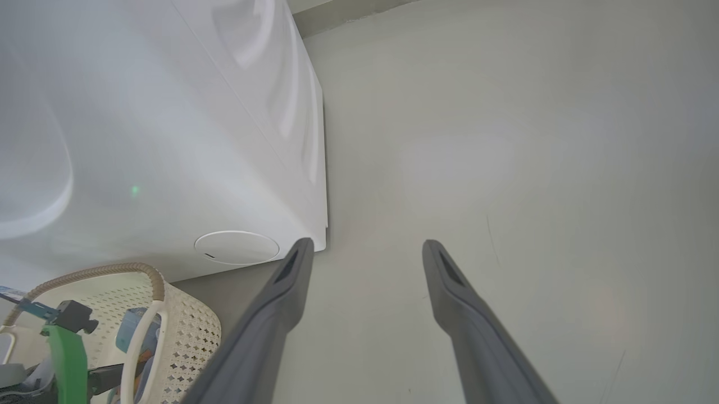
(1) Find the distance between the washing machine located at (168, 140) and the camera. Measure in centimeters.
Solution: 21.4 cm.
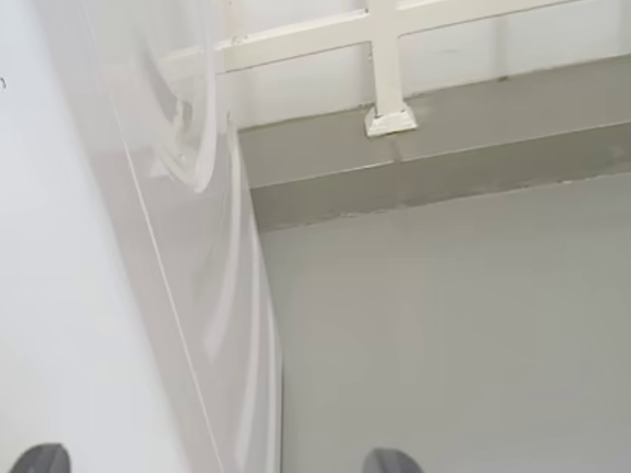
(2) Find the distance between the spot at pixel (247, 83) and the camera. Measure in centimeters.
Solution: 118.8 cm.
